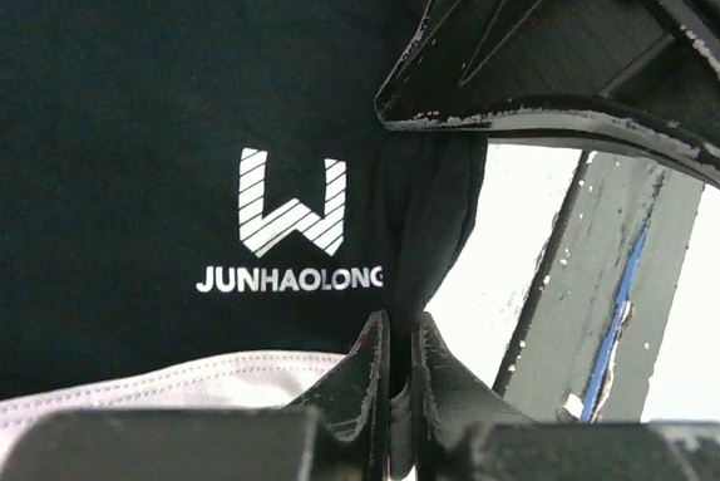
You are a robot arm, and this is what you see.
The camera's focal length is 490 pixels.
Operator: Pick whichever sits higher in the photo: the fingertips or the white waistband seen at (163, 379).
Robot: the fingertips
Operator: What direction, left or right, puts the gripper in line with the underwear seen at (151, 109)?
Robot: left
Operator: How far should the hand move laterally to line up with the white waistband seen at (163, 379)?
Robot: left 0.059 meters
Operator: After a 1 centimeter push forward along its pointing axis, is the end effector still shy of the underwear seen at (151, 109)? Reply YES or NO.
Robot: YES
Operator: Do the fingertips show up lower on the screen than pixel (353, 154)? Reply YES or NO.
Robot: YES
